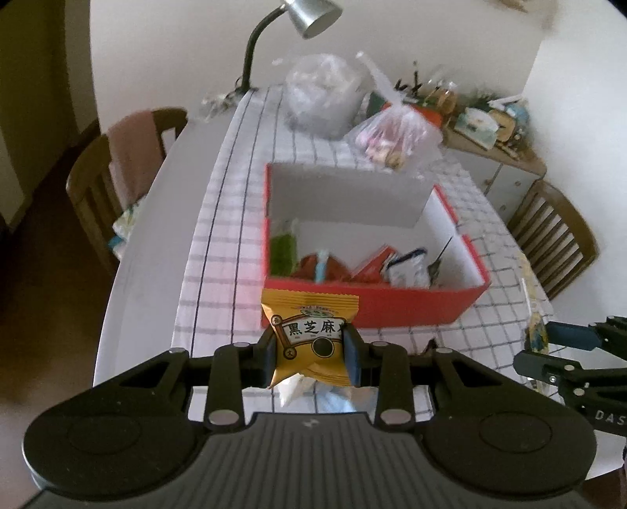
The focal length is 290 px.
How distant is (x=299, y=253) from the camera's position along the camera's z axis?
44.5cm

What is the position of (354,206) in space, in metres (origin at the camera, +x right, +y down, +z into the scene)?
(0.074, -0.091, 0.481)

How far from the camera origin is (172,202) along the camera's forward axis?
1.578ft

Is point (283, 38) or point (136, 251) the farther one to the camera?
point (283, 38)

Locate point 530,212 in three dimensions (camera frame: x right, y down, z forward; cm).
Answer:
(98.0, -21.4, 102.4)

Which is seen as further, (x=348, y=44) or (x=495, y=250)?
(x=348, y=44)

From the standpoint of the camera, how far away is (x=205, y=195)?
0.50 metres

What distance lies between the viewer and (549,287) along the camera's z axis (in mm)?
924

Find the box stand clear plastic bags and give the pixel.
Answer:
[325,94]

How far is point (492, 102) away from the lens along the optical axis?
939 mm

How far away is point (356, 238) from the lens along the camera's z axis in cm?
48.9

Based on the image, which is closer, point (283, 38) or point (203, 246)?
point (203, 246)

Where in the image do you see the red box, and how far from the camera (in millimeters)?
(392,309), 333 millimeters

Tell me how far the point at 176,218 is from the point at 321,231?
248mm

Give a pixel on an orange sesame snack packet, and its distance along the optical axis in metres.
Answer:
(309, 333), 0.142 metres

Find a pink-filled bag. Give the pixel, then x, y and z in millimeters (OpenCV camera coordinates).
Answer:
(395, 135), at (202, -296, 626)

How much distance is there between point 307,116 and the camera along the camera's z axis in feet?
2.23

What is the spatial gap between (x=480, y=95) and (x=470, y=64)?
14.8cm

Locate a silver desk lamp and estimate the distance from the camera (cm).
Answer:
[309,15], 54.5 cm

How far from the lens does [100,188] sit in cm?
61.2

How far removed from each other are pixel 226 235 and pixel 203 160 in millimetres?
242

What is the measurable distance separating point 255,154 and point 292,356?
1.865ft
